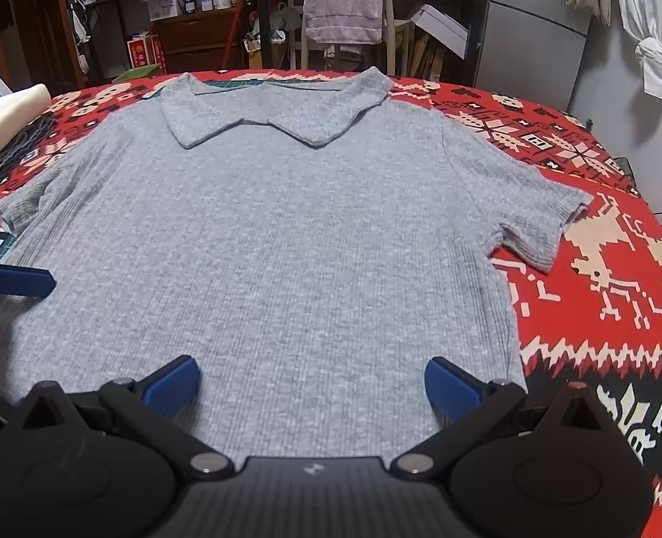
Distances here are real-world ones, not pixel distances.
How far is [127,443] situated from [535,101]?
178.9 centimetres

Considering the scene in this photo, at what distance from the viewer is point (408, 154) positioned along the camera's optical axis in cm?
27.8

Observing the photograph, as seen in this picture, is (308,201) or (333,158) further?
(333,158)

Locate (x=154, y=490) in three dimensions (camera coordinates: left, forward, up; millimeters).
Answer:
(28, 43, -36)

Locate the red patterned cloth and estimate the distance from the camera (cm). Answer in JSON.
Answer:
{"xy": [600, 258], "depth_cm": 21.2}

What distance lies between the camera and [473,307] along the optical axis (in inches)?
6.91

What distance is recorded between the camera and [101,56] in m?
1.738

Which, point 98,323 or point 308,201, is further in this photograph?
point 308,201

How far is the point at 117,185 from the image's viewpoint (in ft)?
0.811

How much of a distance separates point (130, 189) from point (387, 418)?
24.9 centimetres

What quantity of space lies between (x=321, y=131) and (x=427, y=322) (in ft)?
0.649

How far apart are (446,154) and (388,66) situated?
0.994 metres

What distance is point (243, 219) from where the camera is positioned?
219 mm

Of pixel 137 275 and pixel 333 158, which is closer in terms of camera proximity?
pixel 137 275

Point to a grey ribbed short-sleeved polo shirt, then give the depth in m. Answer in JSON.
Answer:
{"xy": [270, 248], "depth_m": 0.202}

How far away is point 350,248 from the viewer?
0.204 meters

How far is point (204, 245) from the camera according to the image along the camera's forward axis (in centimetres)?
20.3

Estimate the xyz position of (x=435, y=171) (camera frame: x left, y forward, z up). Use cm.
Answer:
(-8.3, 26.2, 7.7)

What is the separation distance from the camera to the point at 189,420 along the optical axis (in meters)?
0.133
